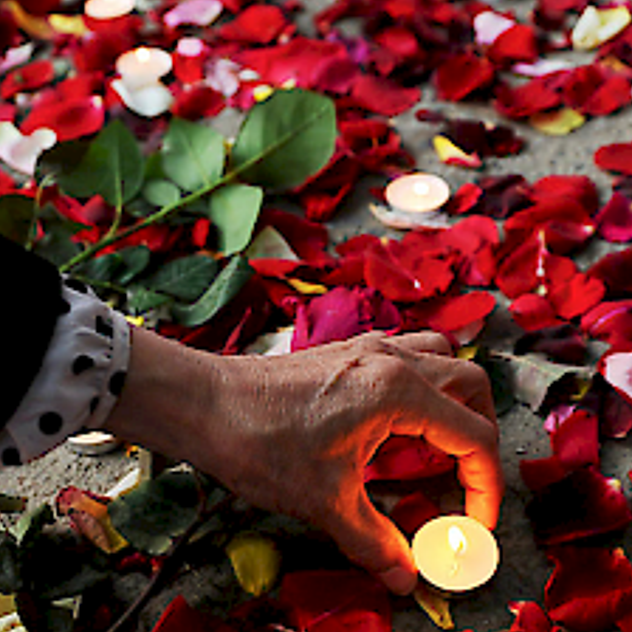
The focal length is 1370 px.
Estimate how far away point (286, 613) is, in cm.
62.3
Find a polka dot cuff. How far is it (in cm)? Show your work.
Position in the image: (69, 379)
Endpoints: (7, 466), (111, 308)
Size in pixels = √((111 - 7)² + (466 - 308)²) = 189 px
Actual size ≈ 7.3 cm
Distance = focal length × actual size / size in pixels = 1370 × 7.3 / 189 = 52.9 cm
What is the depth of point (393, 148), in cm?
87.4
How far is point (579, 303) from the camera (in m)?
0.760
